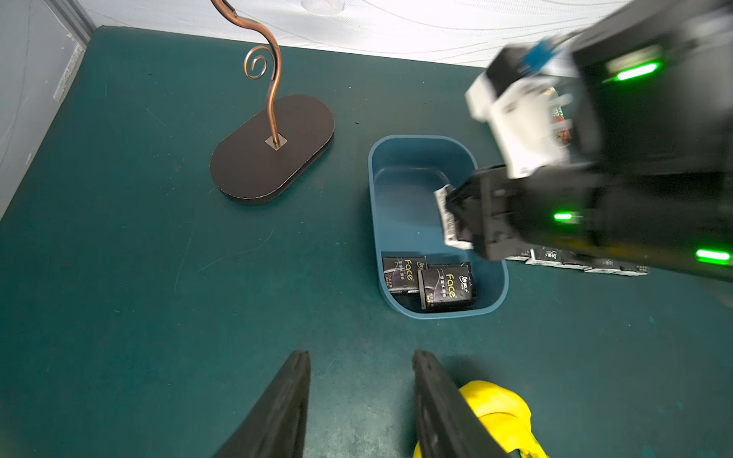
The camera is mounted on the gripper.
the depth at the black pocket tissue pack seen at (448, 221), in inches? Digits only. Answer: 10.7
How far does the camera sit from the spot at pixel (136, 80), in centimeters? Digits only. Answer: 43.3
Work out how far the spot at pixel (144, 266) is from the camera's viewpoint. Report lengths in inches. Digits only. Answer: 12.8
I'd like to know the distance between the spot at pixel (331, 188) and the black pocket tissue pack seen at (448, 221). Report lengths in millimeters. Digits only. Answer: 196
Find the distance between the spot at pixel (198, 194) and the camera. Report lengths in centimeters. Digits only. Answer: 37.0
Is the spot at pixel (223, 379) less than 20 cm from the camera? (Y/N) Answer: N
